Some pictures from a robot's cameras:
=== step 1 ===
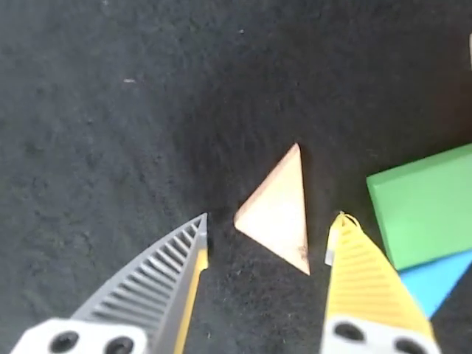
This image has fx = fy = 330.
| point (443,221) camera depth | 11.1 cm |
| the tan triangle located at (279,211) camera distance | 11.7 cm |
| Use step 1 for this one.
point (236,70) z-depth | 10.1 cm |
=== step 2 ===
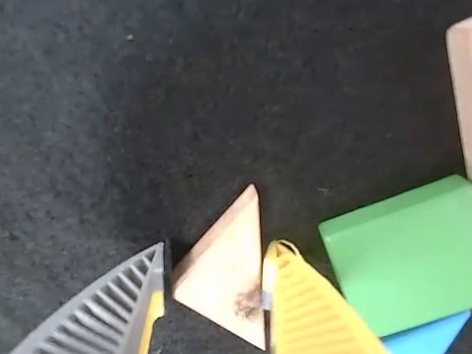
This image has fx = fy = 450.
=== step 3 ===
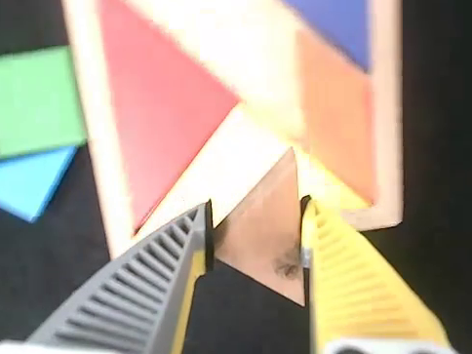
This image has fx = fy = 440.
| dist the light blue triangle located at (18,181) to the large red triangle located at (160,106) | 6.4 cm |
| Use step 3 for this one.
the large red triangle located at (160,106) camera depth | 17.3 cm |
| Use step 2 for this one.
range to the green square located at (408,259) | 11.1 cm |
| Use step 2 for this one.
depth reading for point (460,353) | 13.2 cm |
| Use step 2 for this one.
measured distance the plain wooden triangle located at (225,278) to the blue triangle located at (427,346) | 5.6 cm |
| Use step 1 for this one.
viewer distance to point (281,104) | 10.4 cm |
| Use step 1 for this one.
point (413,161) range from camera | 10.9 cm |
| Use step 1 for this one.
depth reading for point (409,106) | 10.3 cm |
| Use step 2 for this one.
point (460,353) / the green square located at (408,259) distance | 4.3 cm |
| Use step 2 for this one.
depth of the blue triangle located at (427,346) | 12.1 cm |
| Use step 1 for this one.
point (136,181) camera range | 11.5 cm |
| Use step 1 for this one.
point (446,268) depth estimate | 11.8 cm |
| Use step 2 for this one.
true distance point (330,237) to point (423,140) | 3.0 cm |
